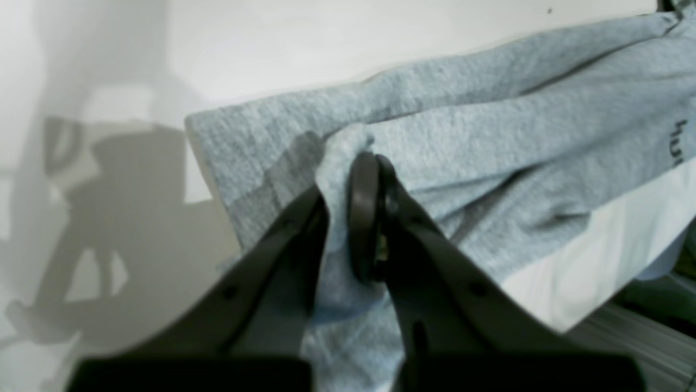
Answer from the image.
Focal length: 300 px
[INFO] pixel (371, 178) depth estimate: 10 centimetres.
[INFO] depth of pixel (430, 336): 7 centimetres.
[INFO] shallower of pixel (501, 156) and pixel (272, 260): Pixel (272, 260).
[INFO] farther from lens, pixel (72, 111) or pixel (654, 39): Pixel (654, 39).
